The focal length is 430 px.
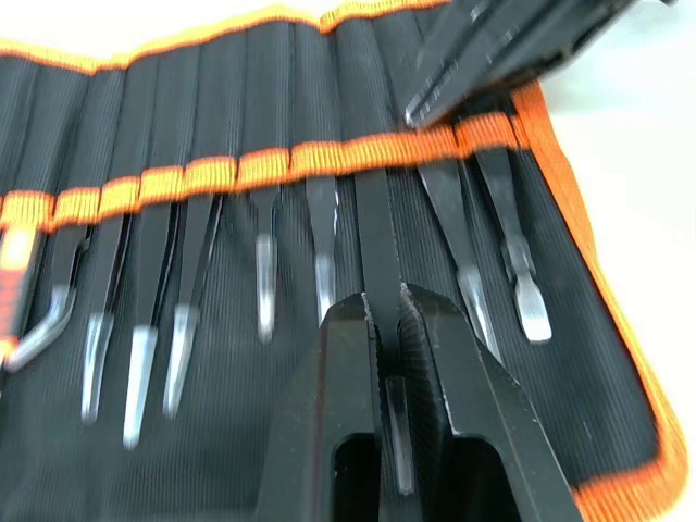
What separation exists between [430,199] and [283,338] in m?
0.055

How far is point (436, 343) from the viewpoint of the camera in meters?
0.069

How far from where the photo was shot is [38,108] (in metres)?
0.147

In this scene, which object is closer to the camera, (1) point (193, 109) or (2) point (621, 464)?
(2) point (621, 464)

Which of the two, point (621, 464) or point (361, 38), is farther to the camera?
point (361, 38)

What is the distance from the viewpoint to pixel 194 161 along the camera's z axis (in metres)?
0.130

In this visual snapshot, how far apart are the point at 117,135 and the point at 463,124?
0.111m

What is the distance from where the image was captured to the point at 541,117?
0.124 meters

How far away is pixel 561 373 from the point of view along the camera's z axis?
0.098 metres

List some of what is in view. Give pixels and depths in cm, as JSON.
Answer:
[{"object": "tweezers", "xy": [374, 234], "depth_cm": 11.1}, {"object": "tool roll", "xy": [219, 110], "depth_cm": 13.7}]

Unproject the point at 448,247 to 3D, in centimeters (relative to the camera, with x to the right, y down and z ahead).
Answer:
(2.7, -0.3, 11.3)

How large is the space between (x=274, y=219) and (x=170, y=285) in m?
0.034

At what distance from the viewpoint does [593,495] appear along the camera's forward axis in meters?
0.086

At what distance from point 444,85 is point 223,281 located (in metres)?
0.079

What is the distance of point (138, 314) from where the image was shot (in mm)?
115

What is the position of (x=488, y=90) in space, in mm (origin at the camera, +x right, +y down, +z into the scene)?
(38, -46, 114)

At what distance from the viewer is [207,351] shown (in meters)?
0.111
